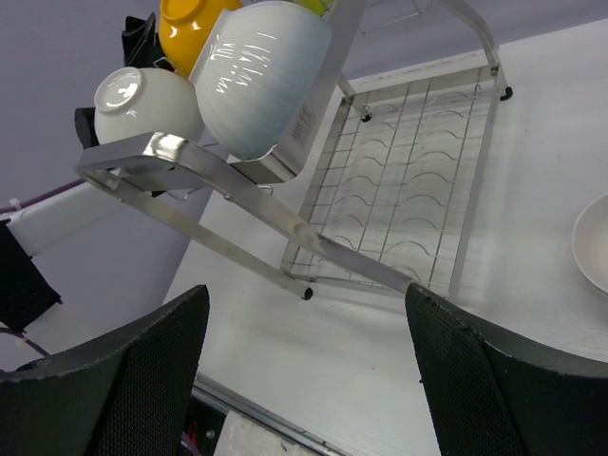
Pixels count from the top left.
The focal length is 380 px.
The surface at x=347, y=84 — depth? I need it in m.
Estimated at 0.694 metres.
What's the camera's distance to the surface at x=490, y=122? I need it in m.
The surface at x=490, y=122 sits about 0.521 metres away.
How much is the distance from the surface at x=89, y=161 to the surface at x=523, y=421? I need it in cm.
It's about 36.1 centimetres.
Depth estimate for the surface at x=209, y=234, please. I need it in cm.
Approximately 48.3 centimetres.
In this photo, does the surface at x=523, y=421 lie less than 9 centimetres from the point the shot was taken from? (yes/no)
Yes
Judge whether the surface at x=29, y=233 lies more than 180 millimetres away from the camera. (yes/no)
Yes
